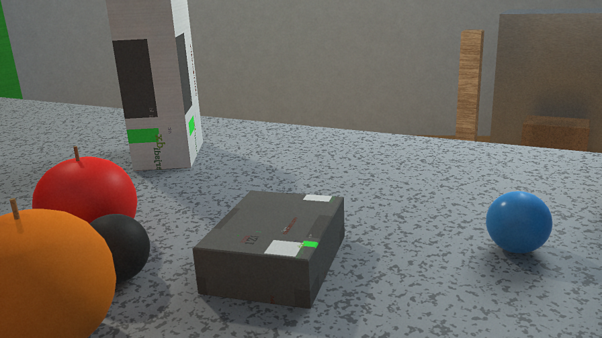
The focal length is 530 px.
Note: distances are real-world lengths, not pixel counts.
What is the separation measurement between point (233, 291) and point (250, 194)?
8.7 centimetres

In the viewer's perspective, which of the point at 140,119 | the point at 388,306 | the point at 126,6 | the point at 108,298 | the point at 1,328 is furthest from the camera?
the point at 140,119

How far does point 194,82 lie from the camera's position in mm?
582

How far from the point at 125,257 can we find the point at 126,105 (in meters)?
0.236

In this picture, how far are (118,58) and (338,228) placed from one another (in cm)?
27.9

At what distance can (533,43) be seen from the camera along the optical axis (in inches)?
92.76

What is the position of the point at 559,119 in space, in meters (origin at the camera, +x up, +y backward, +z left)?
(0.210, -2.236, -1.086)

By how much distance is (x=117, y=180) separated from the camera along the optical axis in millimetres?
363

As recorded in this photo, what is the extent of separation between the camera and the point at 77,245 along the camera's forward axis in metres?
0.252

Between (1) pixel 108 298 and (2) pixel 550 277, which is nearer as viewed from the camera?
(1) pixel 108 298

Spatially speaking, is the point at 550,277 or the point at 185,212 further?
the point at 185,212

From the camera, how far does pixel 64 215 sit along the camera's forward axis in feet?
0.876

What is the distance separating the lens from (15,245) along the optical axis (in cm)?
23.8

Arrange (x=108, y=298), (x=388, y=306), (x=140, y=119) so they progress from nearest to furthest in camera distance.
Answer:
(x=108, y=298)
(x=388, y=306)
(x=140, y=119)

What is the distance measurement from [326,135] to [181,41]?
0.198 m

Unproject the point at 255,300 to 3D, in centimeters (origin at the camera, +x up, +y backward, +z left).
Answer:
(-7.5, -30.5, 2.6)

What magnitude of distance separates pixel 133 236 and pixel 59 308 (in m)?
0.084

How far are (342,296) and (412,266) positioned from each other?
0.182 feet

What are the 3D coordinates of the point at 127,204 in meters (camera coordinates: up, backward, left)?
(-0.025, -0.366, 0.119)

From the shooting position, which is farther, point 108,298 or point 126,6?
point 126,6

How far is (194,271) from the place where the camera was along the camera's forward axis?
34.1cm

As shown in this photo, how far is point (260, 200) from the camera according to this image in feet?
1.204

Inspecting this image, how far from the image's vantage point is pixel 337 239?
35.4 centimetres
